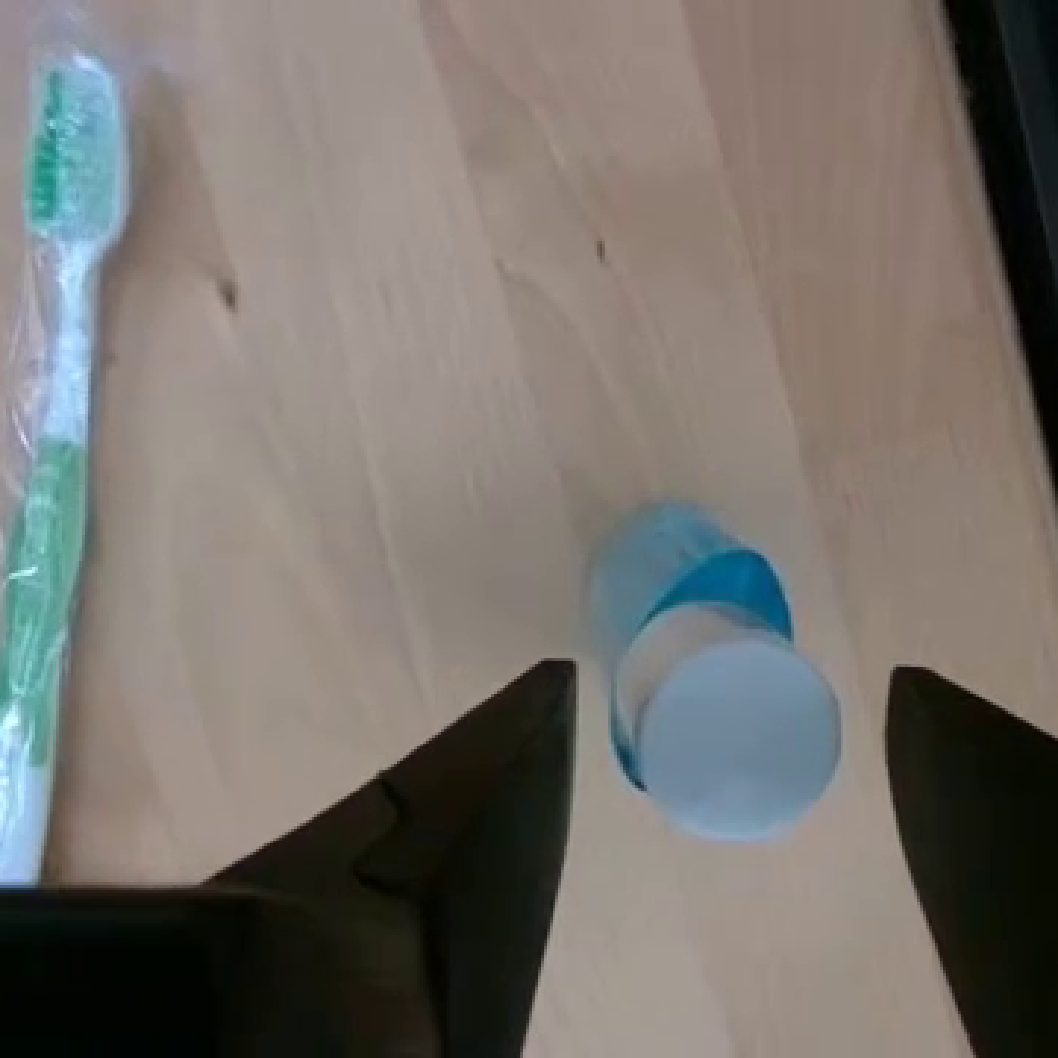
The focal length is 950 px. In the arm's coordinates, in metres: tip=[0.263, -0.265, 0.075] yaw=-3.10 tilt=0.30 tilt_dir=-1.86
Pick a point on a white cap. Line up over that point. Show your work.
White cap: at (706, 700)
Where the gripper would land: (728, 704)
Gap right in the image ≈ -0.004 m
Gap up in the image ≈ 0.002 m
Image right, in the arm's axes = (cos(yaw), sin(yaw)) = (cos(-3.10), sin(-3.10)) = (-0.999, -0.042)
Image up, in the arm's axes = (-sin(yaw), cos(yaw)) = (0.042, -0.999)
Move = gap right × image right + gap up × image up = -0.004 × (-0.999, -0.042) + 0.002 × (0.042, -0.999) = (0.004, -0.002) m
New position = tip + move = (0.263, -0.265) + (0.004, -0.002) = (0.267, -0.267) m
Length of the move = √(0.004² + (-0.002)²) = 0.004 m
Lined up already (within 0.02 m)? 0.004 < 0.02, so yes
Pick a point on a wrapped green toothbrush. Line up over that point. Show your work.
Wrapped green toothbrush: at (39, 486)
Where the gripper would land: (728, 704)
Gap right in the image ≈ -0.113 m
Gap up in the image ≈ 0.025 m
Image right, in the arm's axes = (cos(yaw), sin(yaw)) = (cos(-3.10), sin(-3.10)) = (-0.999, -0.042)
Image up, in the arm's axes = (-sin(yaw), cos(yaw)) = (0.042, -0.999)
Move = gap right × image right + gap up × image up = -0.113 × (-0.999, -0.042) + 0.025 × (0.042, -0.999) = (0.114, -0.020) m
New position = tip + move = (0.263, -0.265) + (0.114, -0.020) = (0.377, -0.285) m
Length of the move = √(0.114² + (-0.020)²) = 0.116 m
Lined up already (within 0.02 m)? 0.116 ≥ 0.02, so no
